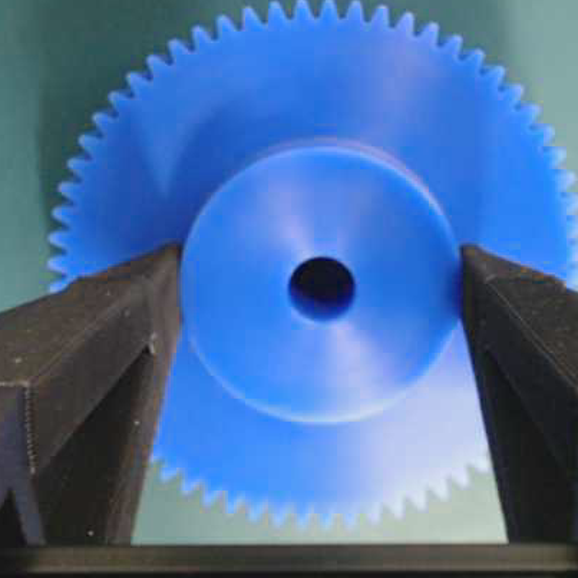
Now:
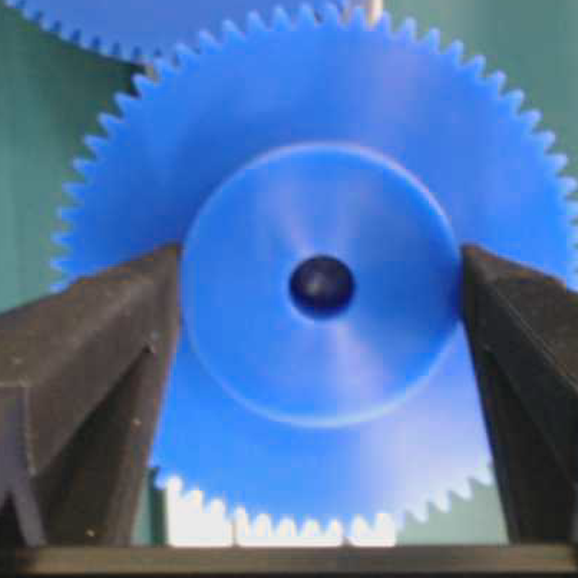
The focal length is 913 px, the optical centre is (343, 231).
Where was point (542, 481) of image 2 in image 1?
on the gripper
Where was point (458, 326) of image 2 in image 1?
moved
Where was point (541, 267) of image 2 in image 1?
moved
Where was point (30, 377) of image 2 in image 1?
on the gripper
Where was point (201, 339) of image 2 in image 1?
moved
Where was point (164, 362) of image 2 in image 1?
moved
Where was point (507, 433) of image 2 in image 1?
on the gripper
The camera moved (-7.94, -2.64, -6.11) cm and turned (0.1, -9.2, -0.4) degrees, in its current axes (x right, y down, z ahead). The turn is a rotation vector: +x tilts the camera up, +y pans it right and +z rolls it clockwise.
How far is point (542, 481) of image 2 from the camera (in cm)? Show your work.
Same point in image 1: it moves with the camera, so can't triangulate
Depth: about 12.9 cm
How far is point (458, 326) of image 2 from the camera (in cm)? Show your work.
Same point in image 1: it moved, so can't triangulate
Depth: about 15.9 cm
